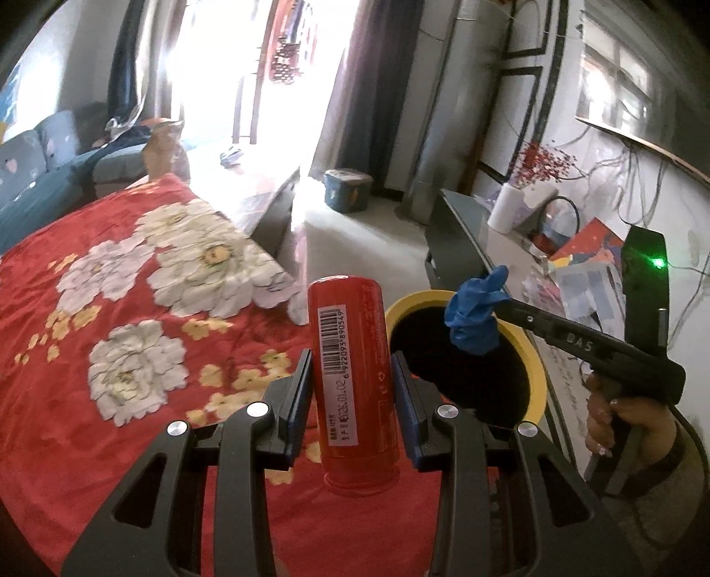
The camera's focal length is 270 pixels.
The spot at (195, 110) has a depth from the camera of 183.6 cm.
From the lens, the spot at (307, 132) is about 225.1 cm away.
In this photo, of the spot at (515, 375) and the spot at (253, 310), the one closer to the camera is the spot at (253, 310).
The range from the camera to the spot at (210, 167) is 102.1 cm.
The depth of the spot at (535, 196) exceeds that of the spot at (126, 339) by 76.9 cm.
The actual distance between the spot at (210, 167) and the spot at (515, 375) is close to 131.7 cm.
The distance from the spot at (195, 110) to the spot at (126, 339) is 272.3 cm.
